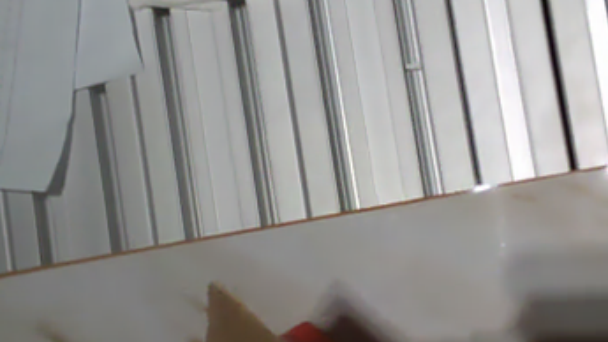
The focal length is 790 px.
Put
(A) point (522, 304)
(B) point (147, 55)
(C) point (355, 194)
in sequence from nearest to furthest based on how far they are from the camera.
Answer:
(A) point (522, 304)
(C) point (355, 194)
(B) point (147, 55)

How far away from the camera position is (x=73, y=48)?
46.0 cm

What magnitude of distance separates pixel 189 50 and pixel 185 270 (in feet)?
0.397

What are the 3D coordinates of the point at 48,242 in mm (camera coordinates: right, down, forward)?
(-146, 41, 459)

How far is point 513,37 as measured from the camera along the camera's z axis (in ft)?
1.302

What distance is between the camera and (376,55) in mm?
415

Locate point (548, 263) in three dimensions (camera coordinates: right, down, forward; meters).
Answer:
(0.118, 0.045, 0.381)

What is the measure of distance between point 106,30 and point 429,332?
243mm

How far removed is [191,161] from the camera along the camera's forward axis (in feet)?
1.440

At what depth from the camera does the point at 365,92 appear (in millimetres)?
415

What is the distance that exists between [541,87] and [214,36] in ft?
0.579

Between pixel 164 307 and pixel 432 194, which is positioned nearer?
pixel 432 194

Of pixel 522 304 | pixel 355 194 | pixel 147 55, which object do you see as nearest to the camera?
pixel 522 304

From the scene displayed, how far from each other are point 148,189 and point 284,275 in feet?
0.303

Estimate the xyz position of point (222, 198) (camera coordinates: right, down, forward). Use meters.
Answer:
(-0.044, 0.015, 0.432)

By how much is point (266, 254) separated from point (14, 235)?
0.154 metres

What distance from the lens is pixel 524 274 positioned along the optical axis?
38.4cm

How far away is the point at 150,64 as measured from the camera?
0.450m

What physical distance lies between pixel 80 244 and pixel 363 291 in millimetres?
166

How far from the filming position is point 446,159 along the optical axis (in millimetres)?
400

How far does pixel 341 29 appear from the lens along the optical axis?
422mm

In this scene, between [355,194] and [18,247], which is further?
[18,247]

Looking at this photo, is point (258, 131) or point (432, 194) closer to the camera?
point (432, 194)
